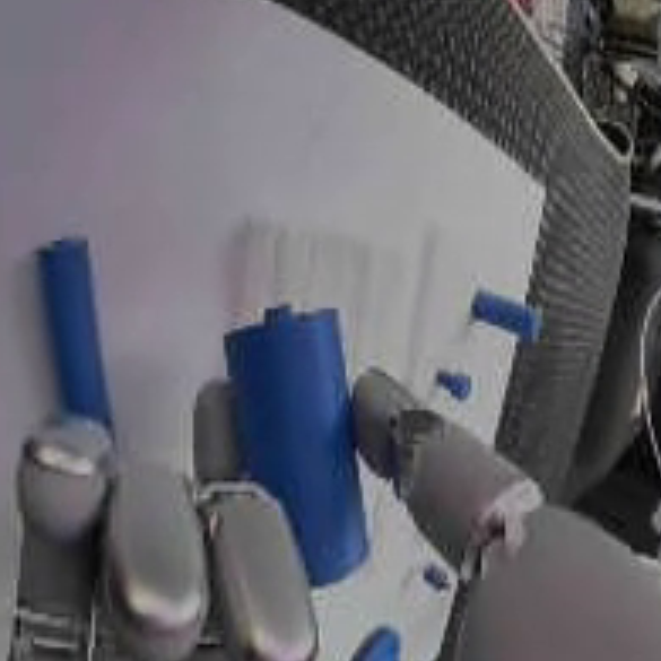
Depth reading at the spot at pixel [398, 137]?
=> 213 millimeters
Seen from the camera, which is farther off, the spot at pixel [408, 255] or the spot at pixel [361, 188]?
=> the spot at pixel [408, 255]
How much greater is the camera distance to the spot at pixel [550, 367] than to the spot at pixel [388, 83]?
=> 256 millimeters
Pick the farther one: the spot at pixel [327, 32] or the spot at pixel [530, 184].
=> the spot at pixel [530, 184]
